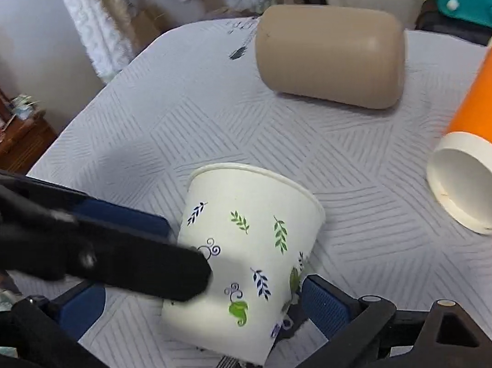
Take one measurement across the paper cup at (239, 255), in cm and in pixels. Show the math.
True span ~ 7.8 cm
Edges: (210, 349), (267, 171)
Span in pixels = sqrt((267 - 210)**2 + (349 - 171)**2) = 187 px
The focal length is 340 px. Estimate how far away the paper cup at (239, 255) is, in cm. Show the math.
Distance = focal length * true span / span in pixels = 340 * 7.8 / 187 = 14.2 cm
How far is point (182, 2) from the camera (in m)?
1.15
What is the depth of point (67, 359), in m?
0.06
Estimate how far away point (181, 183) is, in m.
0.25
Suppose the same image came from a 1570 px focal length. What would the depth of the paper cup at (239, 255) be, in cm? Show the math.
Distance = focal length * true span / span in pixels = 1570 * 7.8 / 187 = 65.5 cm
